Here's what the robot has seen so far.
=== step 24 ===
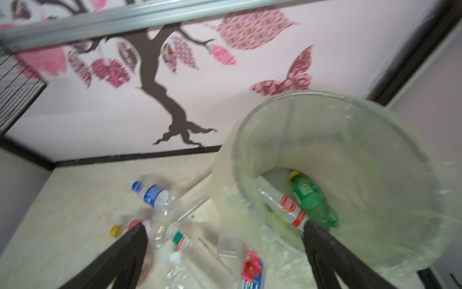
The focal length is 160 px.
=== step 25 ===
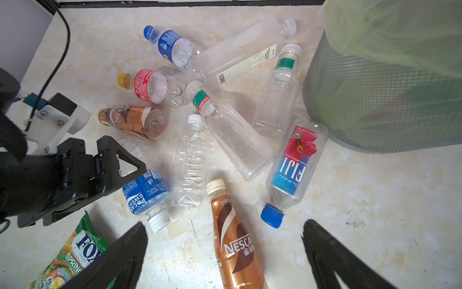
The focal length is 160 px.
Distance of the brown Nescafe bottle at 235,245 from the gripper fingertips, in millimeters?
159 mm
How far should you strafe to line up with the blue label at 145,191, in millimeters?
left 125 mm
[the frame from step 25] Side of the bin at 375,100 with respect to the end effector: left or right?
right
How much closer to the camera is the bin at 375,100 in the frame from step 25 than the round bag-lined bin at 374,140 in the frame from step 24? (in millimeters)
103 mm
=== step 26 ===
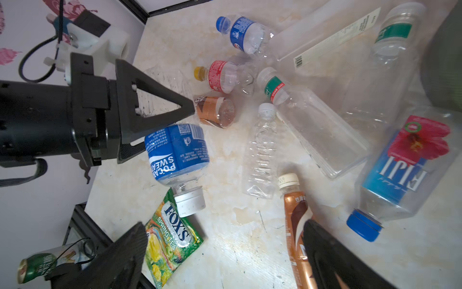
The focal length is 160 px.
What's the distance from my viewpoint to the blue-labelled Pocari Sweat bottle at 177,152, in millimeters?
161 mm
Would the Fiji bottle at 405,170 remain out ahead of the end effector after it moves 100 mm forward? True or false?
false
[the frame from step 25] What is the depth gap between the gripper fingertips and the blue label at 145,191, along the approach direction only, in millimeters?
136 mm
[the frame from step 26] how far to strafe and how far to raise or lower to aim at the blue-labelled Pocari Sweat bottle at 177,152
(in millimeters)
left 45 mm; up 2 mm
